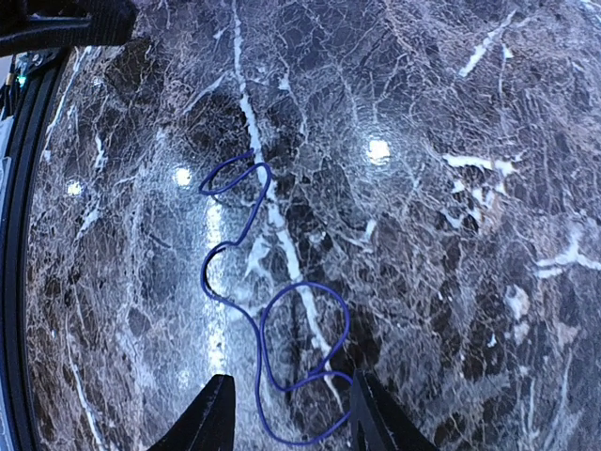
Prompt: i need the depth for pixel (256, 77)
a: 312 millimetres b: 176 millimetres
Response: b

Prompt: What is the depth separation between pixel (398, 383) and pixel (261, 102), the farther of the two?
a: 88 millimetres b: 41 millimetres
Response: b

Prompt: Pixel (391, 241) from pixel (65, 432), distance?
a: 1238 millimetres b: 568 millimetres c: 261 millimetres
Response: c

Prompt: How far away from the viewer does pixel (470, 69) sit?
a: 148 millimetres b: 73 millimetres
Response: a

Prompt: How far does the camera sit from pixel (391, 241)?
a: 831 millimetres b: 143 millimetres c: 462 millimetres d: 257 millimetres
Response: b

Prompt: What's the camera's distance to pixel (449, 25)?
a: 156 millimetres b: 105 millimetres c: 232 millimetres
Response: a

